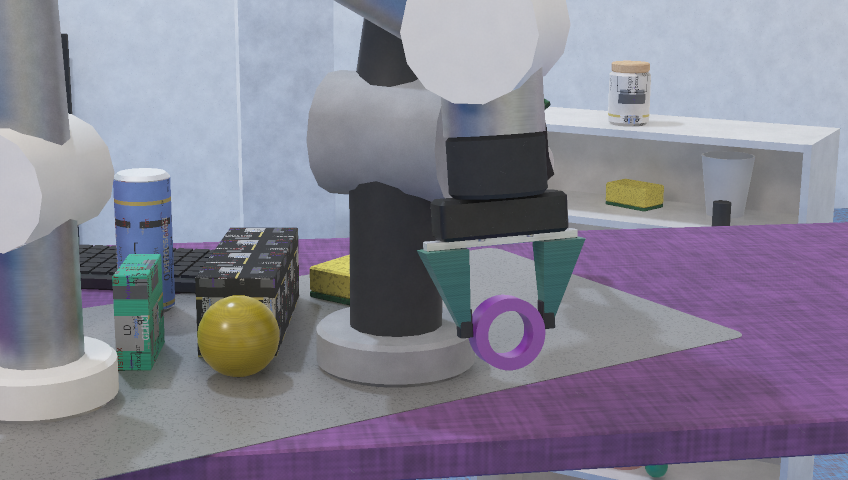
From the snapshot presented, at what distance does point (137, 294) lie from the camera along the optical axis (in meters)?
1.075

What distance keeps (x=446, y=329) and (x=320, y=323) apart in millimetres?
107

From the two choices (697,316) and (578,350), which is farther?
(697,316)

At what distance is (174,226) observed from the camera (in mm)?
4598

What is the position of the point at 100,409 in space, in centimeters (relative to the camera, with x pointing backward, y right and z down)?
(-100.2, -24.7, 13.0)

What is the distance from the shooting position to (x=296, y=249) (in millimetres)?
1281

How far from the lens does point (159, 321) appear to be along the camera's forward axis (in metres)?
1.134

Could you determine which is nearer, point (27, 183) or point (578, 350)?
point (27, 183)

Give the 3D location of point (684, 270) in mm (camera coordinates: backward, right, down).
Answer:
(-1426, 283, 33)

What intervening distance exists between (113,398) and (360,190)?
0.254 metres

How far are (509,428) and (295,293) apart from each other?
1.208 feet

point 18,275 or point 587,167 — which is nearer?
point 18,275

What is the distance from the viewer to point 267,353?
105.7cm

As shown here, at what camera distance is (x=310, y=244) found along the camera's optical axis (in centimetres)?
153.5

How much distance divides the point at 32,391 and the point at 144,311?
0.458 ft

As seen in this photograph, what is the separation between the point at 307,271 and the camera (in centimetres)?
141.3

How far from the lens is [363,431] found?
3.159ft

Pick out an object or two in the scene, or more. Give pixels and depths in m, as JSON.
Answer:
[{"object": "box", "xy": [138, 311], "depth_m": 1.078}]
